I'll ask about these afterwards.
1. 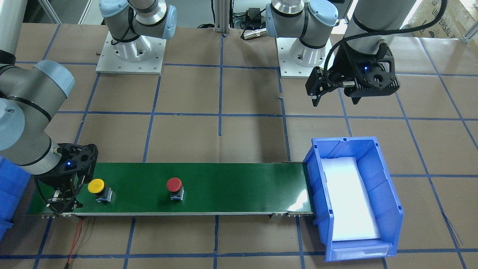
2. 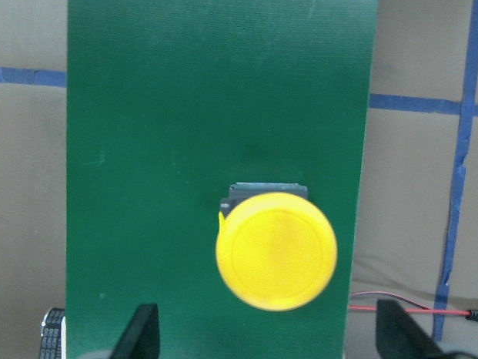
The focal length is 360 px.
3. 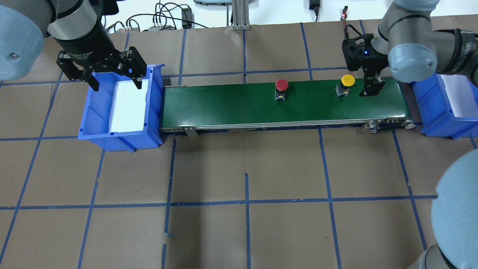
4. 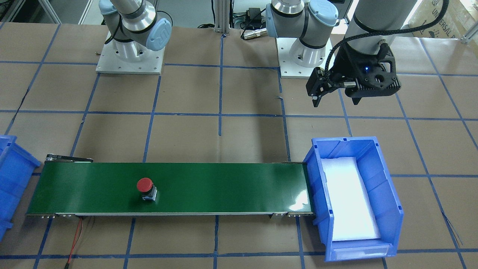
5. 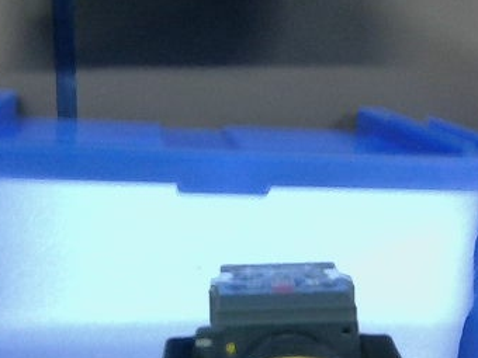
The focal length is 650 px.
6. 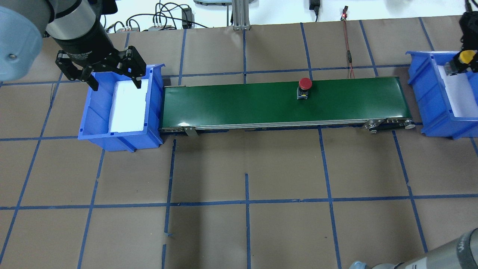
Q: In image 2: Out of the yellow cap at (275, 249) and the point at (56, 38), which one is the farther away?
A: the point at (56, 38)
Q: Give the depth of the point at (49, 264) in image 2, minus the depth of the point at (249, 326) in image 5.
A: 0.093 m
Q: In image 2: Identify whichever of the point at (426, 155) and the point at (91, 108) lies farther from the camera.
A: the point at (426, 155)
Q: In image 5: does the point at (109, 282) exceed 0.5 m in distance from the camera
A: no
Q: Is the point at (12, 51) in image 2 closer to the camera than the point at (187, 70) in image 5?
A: yes
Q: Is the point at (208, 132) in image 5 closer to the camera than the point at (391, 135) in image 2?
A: no
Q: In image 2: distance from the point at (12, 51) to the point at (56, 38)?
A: 0.030 m
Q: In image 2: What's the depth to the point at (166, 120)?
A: 0.175 m
